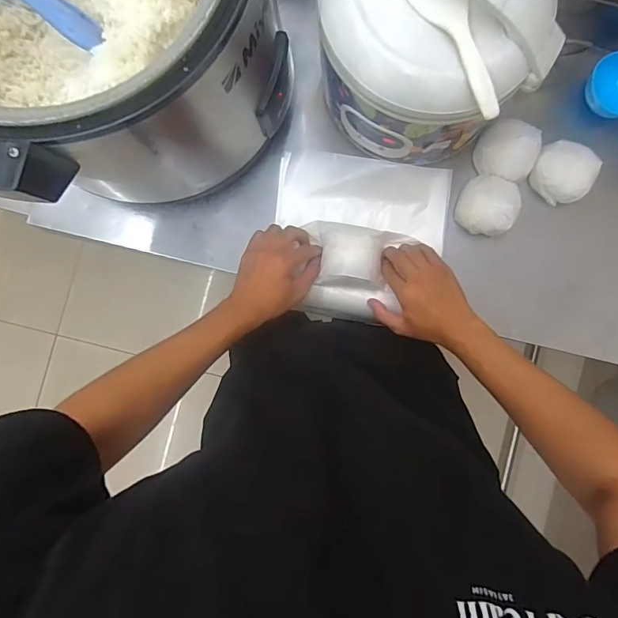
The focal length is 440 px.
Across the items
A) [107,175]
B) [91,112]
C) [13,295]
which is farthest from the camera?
[13,295]

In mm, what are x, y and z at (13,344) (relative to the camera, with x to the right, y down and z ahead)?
(-1102, 125, 1830)

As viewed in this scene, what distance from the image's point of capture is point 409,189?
0.641 m

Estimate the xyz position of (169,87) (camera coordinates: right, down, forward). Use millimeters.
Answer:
(-115, -188, 378)

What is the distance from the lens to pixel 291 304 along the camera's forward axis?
1.999ft

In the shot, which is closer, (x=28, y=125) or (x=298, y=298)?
(x=28, y=125)

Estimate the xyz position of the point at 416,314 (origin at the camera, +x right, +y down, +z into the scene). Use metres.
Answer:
(0.142, 0.005, 0.565)

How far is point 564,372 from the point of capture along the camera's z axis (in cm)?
137.1

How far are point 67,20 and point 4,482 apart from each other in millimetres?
404

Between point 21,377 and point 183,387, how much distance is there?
162.4cm

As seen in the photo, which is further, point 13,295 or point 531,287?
point 13,295

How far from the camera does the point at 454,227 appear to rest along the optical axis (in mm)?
636

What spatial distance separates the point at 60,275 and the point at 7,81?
1.412 m

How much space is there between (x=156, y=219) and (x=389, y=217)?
34.7 centimetres

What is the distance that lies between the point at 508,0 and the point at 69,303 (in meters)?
1.540

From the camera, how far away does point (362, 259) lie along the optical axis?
2.001ft

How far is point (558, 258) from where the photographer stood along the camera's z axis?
0.648 metres

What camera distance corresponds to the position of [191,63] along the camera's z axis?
0.371 metres

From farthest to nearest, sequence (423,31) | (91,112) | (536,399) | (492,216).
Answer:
(492,216)
(536,399)
(423,31)
(91,112)

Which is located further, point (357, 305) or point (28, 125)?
point (357, 305)

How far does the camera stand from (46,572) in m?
0.232

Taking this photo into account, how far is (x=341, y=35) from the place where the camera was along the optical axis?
1.408 feet

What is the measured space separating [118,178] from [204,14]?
0.372m
